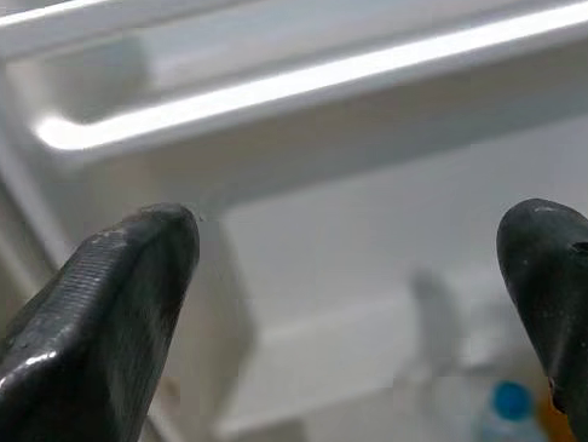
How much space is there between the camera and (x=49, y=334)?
6.1 centimetres

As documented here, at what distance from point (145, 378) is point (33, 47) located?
0.152m

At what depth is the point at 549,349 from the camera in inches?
3.20

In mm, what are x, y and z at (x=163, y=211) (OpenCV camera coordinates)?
(-26, -2, 99)

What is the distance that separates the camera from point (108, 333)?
6.5cm

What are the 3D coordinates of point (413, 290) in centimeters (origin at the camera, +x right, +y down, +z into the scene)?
(9.9, 5.7, 40.6)

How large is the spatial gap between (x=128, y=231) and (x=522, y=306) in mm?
72

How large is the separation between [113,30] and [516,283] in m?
0.165

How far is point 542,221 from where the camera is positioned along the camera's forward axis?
90mm

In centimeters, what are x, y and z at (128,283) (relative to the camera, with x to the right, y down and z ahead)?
(-2.3, 0.9, 7.0)

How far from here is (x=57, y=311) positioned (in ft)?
0.211

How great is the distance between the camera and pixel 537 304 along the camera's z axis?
8.4cm

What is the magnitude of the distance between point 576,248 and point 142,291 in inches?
2.61

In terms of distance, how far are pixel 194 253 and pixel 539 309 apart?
0.068 meters

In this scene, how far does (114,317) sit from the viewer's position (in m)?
0.066

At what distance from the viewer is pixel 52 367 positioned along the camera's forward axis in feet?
0.195

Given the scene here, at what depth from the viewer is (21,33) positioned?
17.8 centimetres
